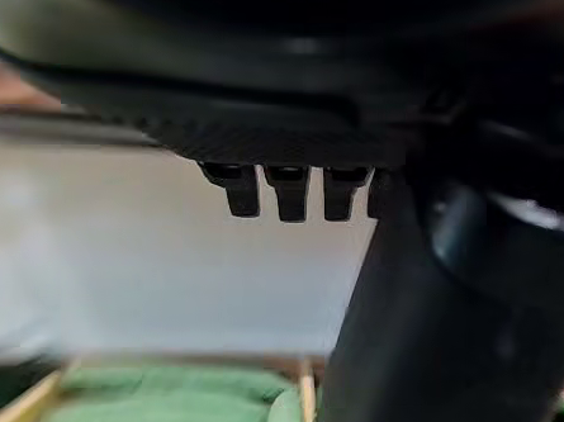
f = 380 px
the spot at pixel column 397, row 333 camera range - 58 mm
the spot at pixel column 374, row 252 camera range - 68 mm
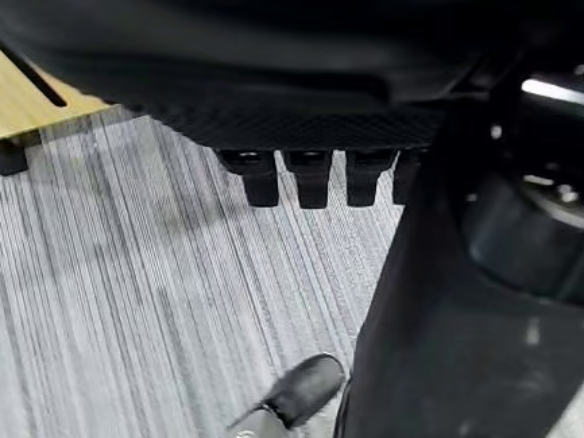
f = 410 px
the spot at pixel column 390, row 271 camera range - 64 mm
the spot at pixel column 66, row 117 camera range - 629 mm
